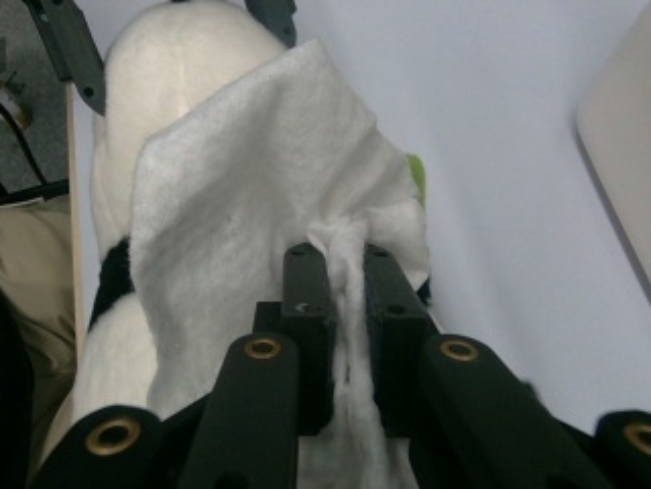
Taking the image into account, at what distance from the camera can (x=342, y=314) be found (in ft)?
0.298

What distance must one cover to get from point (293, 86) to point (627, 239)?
0.248 metres

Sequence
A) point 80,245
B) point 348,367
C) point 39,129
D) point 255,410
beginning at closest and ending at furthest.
point 255,410 → point 348,367 → point 80,245 → point 39,129

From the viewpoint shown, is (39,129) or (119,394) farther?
(39,129)

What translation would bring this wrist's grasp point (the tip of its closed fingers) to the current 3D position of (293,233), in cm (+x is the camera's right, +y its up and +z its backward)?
(-0.8, 1.0, -0.4)

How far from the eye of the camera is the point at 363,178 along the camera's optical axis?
0.120 metres

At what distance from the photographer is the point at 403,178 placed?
0.132 meters

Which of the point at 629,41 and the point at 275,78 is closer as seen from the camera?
the point at 275,78

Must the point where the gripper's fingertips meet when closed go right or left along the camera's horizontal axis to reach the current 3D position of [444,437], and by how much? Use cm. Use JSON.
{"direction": "right", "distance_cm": 1.7}

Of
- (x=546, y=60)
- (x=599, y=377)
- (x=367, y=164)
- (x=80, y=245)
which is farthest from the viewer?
(x=546, y=60)

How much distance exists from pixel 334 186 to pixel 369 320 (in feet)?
0.142

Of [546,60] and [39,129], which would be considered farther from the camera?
[39,129]

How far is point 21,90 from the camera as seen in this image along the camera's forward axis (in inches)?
45.49

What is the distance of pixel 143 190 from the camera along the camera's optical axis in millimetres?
89

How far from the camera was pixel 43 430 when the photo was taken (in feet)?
1.065

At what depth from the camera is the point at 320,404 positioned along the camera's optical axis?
3.05 inches

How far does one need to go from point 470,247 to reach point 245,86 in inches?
7.88

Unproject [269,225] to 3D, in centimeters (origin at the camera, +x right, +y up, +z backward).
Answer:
(-1.4, 0.5, -11.0)

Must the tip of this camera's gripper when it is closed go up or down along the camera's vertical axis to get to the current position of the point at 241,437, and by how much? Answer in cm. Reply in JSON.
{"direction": "down", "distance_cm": 1.6}

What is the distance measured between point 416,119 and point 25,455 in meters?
0.367

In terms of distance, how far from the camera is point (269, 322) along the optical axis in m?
0.089

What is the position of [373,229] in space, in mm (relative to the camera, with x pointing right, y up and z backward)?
(13, 4, -121)

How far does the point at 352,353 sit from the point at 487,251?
19.6 centimetres

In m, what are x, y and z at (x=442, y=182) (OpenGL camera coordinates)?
(0.072, 0.038, -0.279)

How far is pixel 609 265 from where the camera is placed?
0.259m

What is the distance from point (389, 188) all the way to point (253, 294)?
4.9 centimetres

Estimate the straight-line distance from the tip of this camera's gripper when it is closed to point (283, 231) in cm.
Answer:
1.5
